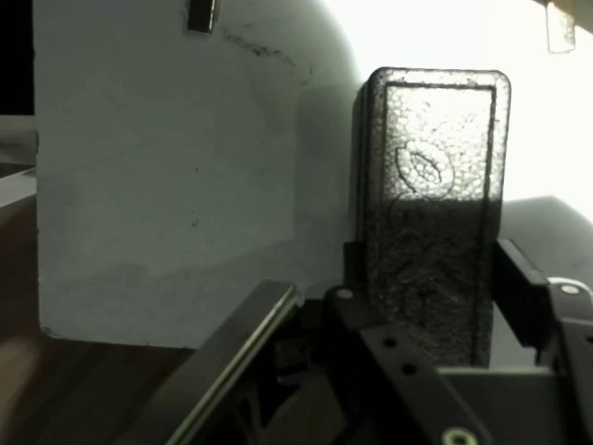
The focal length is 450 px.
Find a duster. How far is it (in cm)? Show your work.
Position in the image: (437, 142)
Edge pixels: (357, 210), (499, 220)
Size in the image = √((499 - 357)² + (220 - 210)²) = 142 px
Real size ≈ 5.1 cm
Depth = focal length × real size / size in the image = 450 × 5.1 / 142 = 16.2 cm
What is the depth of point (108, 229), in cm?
20.1
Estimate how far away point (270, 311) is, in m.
0.113
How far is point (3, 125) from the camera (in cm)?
124.4
